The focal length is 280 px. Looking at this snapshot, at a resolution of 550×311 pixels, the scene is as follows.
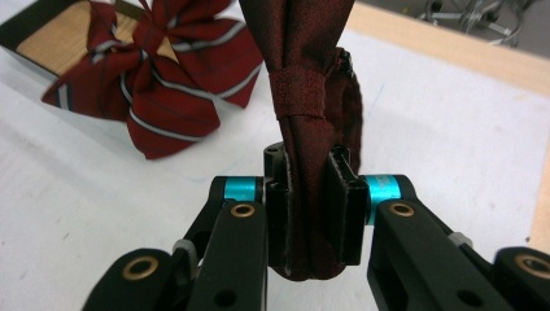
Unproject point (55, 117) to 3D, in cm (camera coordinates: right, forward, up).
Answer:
(-19.3, 24.6, 3.4)

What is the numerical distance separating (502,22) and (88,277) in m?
1.443

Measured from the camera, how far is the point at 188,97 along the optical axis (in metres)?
0.189

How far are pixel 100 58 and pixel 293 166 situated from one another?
13.2cm

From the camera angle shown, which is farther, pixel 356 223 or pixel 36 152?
pixel 36 152

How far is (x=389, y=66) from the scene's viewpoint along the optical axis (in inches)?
9.78

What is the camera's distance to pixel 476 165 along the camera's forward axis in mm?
203

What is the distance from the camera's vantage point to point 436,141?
21.3 centimetres

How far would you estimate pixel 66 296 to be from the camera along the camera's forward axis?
0.588 ft

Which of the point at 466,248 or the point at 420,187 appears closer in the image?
the point at 466,248

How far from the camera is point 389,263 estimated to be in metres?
0.068

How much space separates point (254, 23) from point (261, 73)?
0.171 m

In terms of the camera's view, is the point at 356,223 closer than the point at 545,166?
Yes

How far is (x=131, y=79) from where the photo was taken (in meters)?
0.170

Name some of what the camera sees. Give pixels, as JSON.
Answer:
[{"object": "striped bow tie", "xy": [152, 97]}]

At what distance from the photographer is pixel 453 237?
6.6 cm

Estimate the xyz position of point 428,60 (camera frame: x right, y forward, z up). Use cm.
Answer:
(13.8, 25.0, 8.6)

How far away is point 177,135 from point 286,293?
0.422 feet
